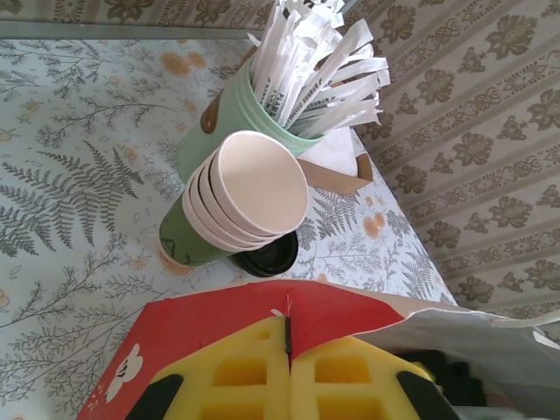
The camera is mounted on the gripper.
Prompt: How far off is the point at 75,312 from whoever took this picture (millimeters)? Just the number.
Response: 287

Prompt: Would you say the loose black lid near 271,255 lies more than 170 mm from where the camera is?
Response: yes

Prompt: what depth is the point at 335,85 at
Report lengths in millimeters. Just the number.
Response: 335

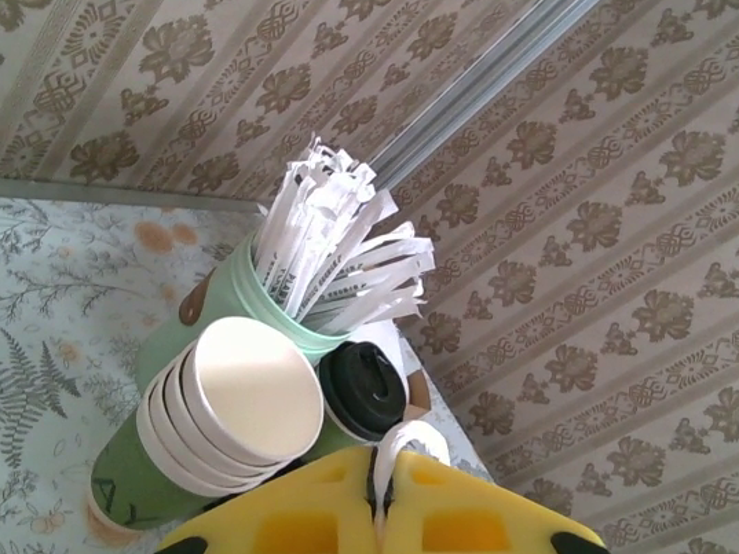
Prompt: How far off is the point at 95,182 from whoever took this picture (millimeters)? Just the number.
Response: 538

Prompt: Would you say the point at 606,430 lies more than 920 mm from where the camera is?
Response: no

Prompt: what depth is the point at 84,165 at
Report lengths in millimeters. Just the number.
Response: 512

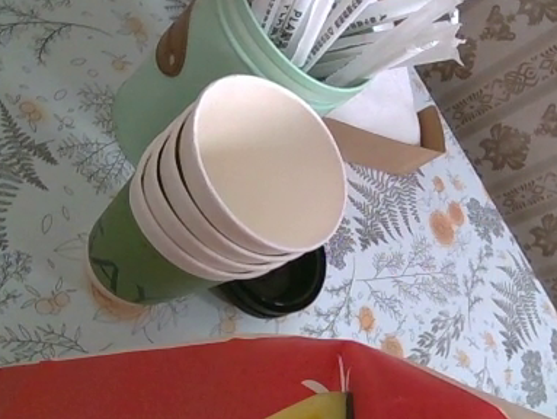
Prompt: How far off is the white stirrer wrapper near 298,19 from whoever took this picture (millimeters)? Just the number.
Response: 286

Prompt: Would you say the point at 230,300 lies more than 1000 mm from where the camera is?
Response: no

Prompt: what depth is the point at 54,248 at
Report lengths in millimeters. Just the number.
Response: 350

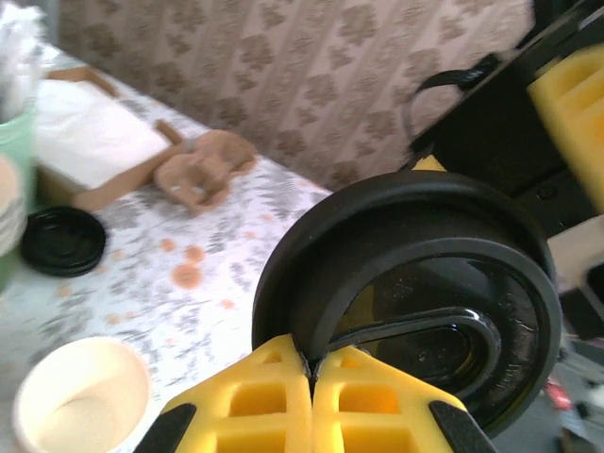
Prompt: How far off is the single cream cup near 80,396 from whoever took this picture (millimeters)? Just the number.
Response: 351

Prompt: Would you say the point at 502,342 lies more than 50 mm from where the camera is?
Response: yes

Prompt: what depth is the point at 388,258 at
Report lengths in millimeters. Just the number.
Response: 79

